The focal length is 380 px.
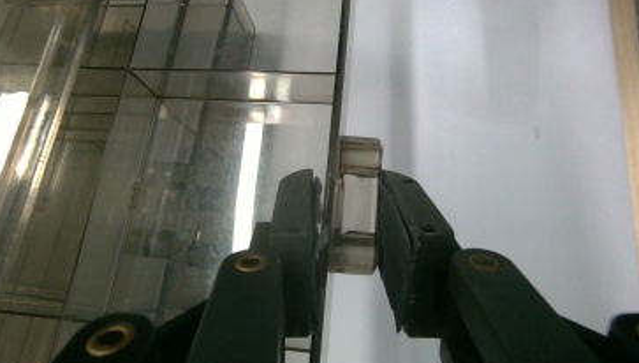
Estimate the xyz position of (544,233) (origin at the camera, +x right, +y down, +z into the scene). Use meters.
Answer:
(0.100, 0.023, 0.171)

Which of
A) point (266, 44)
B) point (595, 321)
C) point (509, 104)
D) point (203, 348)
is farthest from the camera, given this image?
point (266, 44)

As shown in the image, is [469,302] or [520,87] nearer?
[469,302]

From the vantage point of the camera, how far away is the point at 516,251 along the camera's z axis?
0.558 ft

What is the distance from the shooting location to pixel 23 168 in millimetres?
91

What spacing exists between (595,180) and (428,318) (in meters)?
0.144

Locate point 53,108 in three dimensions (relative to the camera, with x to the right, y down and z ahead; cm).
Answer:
(-6.8, -1.9, 9.6)

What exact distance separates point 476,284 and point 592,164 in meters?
0.150

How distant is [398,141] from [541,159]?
0.216ft

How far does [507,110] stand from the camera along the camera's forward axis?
0.619 ft

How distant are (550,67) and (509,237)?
90 millimetres

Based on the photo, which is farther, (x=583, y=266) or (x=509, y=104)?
(x=509, y=104)

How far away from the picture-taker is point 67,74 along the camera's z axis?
0.098 metres

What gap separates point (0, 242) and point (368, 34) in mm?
186

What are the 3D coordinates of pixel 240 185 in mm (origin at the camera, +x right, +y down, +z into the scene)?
(-40, 2, 193)

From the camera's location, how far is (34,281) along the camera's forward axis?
177 mm

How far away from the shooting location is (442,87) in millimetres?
196

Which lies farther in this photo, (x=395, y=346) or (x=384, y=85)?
(x=384, y=85)

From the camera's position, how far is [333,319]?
171mm

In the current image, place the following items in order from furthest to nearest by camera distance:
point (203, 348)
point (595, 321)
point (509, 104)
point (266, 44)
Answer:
1. point (266, 44)
2. point (509, 104)
3. point (595, 321)
4. point (203, 348)

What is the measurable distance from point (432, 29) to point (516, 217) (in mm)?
107

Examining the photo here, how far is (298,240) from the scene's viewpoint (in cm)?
7.7

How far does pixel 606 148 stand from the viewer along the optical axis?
0.178 metres
